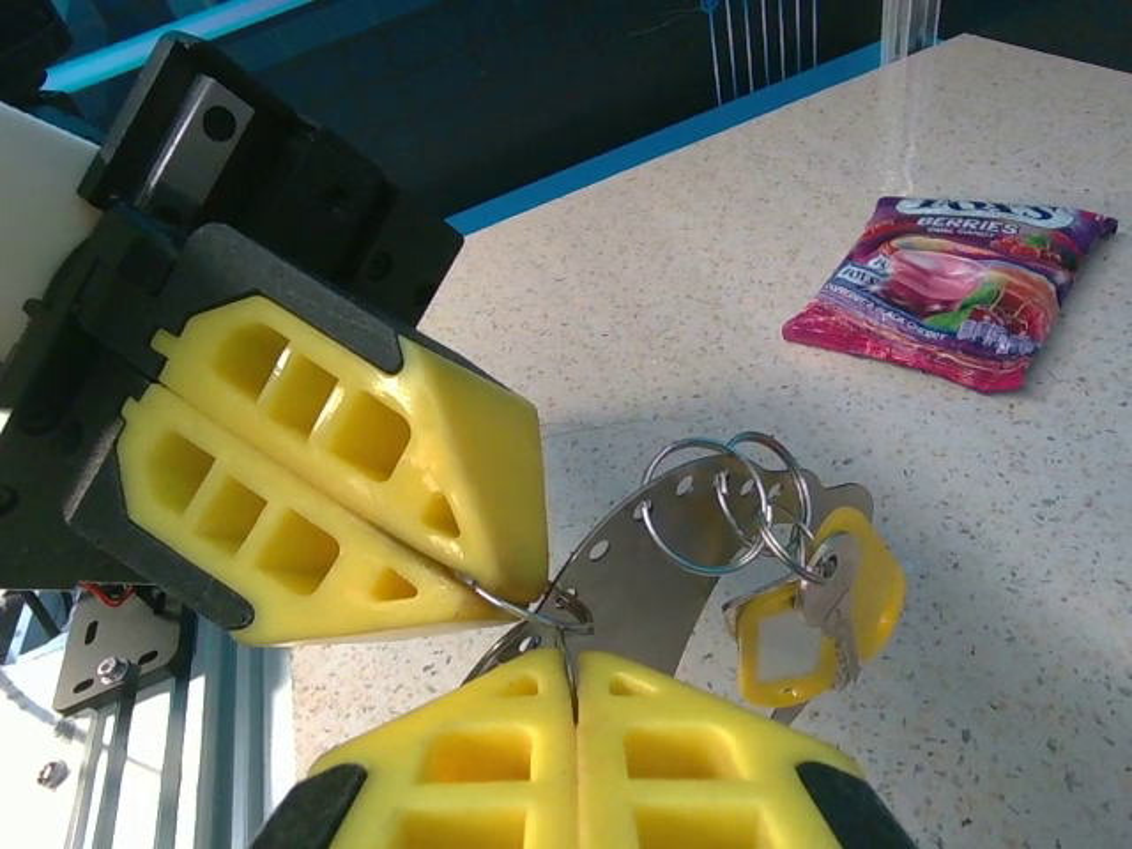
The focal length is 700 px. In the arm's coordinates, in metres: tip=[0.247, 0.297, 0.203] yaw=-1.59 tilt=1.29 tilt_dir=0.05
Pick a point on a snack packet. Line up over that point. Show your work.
Snack packet: pixel (956, 266)
Where the gripper would land: below the image
Error right in the image ≈ 0.182 m
Error up in the image ≈ 0.297 m
Image right, in the arm's axes = (cos(yaw), sin(yaw)) = (cos(-1.59), sin(-1.59)) = (-0.019, -1.000)
Image up, in the arm's axes = (-sin(yaw), cos(yaw)) = (1.000, -0.019)
Move = error right · image right + error up · image up = 0.182 · (-0.019, -1.000) + 0.297 · (1.000, -0.019) = (0.294, -0.188) m
Goal = tip + move = (0.247, 0.297) + (0.294, -0.188) = (0.541, 0.109) m
Length of the move = √(0.294² + (-0.188)²) = 0.349 m
Lined up before moving (within 0.02 m)? 0.349 ≥ 0.02, so no
